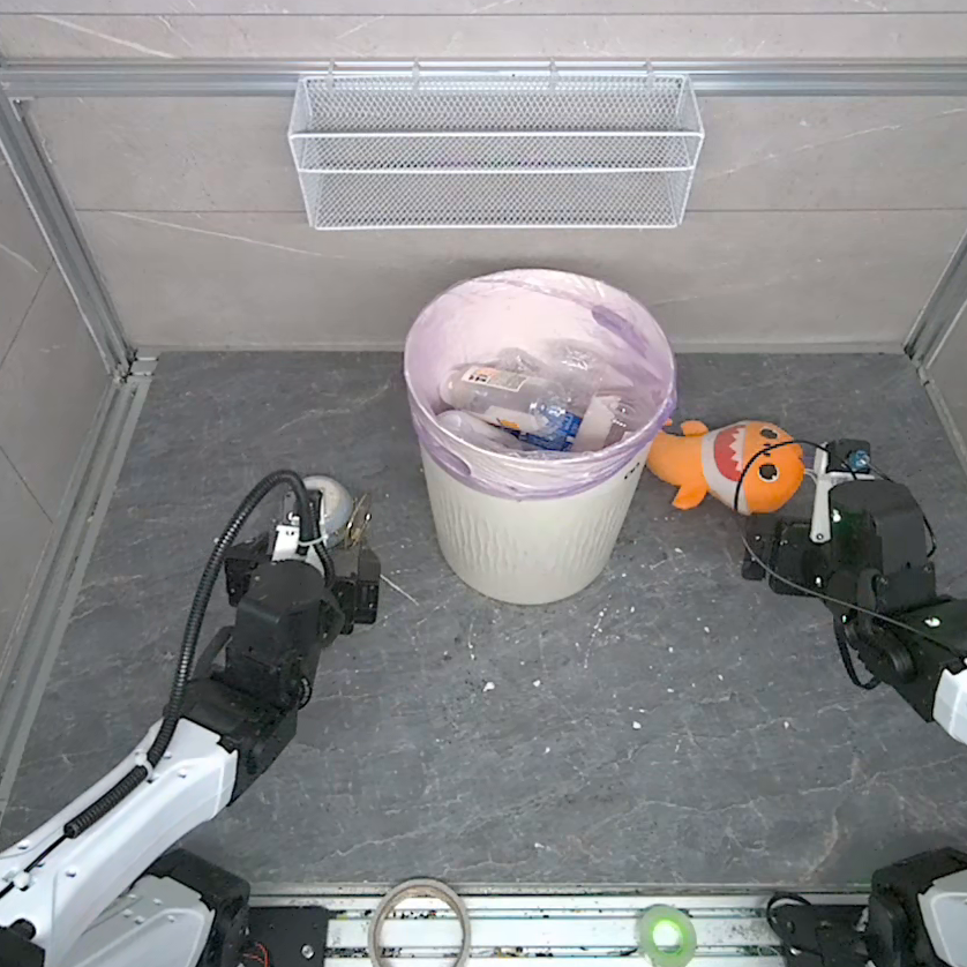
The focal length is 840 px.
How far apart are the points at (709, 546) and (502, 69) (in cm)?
60.2
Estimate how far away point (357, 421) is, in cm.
115.6
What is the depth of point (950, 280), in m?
1.155
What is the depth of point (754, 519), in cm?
77.3
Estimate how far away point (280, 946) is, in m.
0.750
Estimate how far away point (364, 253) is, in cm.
113.2
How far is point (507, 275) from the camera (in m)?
0.887
